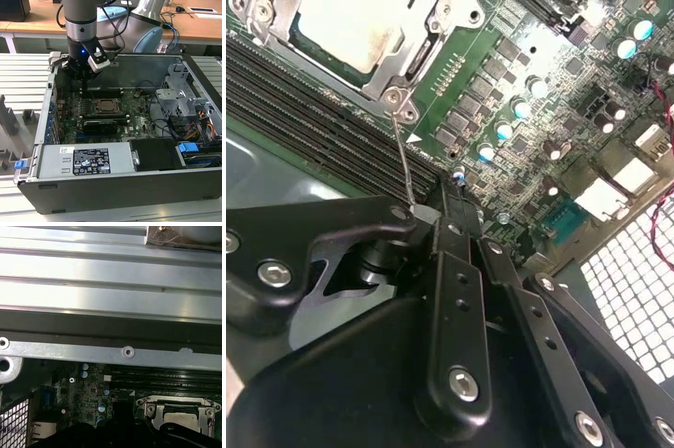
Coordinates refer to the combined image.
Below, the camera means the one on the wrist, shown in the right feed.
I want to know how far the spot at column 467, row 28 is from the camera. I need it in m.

0.173 meters.

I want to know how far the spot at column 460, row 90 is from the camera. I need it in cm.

18.9 centimeters.

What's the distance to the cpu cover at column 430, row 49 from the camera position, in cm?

17.4 centimeters.

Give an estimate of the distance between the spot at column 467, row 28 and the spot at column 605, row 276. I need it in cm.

13.7 centimeters.

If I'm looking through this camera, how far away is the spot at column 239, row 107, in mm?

188 millimeters.

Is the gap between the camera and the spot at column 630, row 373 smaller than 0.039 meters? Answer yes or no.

No.

